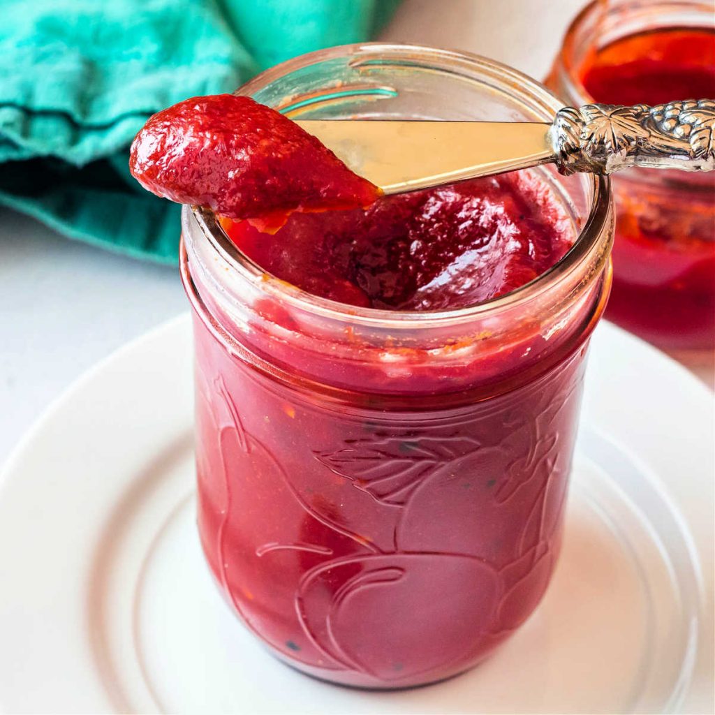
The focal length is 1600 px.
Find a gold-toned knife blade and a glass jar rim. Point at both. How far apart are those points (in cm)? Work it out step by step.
Gold-toned knife blade: pixel (430, 149), depth ~ 25.4 cm
Glass jar rim: pixel (415, 318), depth ~ 23.6 cm
Difference across the image ~ 2.7 cm
Depth difference = 25.4 - 23.6 = 1.8 cm
Distance = sqrt(difference across the image**2 + depth difference**2) = sqrt(2.7**2 + 1.8**2) = 3.2 cm
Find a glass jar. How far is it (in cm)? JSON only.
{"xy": [391, 414], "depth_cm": 24.5}
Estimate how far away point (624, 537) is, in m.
0.331
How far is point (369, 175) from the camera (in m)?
0.252
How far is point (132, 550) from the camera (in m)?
0.322
